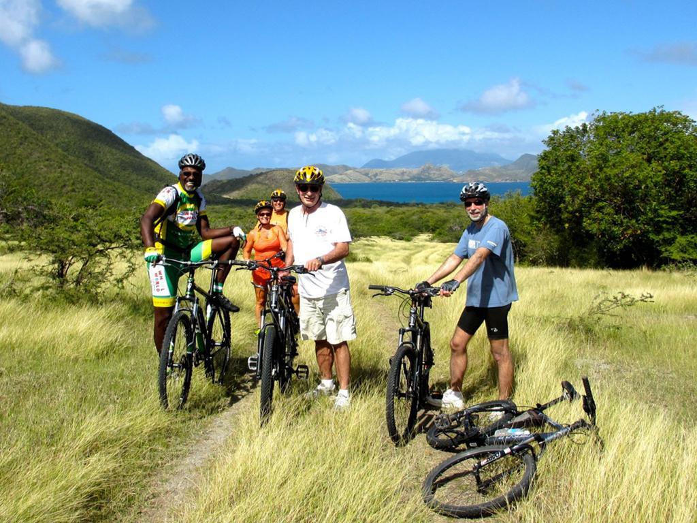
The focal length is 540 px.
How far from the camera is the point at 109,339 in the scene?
21.4 feet

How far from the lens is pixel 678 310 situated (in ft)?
36.1

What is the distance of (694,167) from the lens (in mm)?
26312

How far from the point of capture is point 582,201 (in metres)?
29.4

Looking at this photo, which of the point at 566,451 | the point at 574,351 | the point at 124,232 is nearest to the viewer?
the point at 566,451

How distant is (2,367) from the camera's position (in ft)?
17.8

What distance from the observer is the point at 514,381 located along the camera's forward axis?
555 centimetres

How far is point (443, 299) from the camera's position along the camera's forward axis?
11.1 meters

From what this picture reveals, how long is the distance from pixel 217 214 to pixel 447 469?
6191 centimetres

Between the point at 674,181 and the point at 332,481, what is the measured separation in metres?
29.4

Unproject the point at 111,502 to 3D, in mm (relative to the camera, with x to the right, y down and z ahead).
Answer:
(-1446, 1466, 3312)

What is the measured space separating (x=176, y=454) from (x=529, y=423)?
262 cm

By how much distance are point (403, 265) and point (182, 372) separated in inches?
1067

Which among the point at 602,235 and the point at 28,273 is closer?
the point at 28,273

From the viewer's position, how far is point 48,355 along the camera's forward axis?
593 cm

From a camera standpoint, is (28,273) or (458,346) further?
(28,273)

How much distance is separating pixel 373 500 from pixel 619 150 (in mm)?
30033

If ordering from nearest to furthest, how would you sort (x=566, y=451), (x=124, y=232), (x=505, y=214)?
(x=566, y=451) → (x=124, y=232) → (x=505, y=214)

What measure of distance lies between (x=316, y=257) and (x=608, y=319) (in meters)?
7.16

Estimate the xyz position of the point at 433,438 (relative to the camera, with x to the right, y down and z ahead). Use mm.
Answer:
(661, 1377, 4238)

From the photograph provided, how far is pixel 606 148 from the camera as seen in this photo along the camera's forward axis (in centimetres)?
2889

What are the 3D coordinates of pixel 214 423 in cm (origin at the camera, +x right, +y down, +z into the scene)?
(-117, 142, 476)
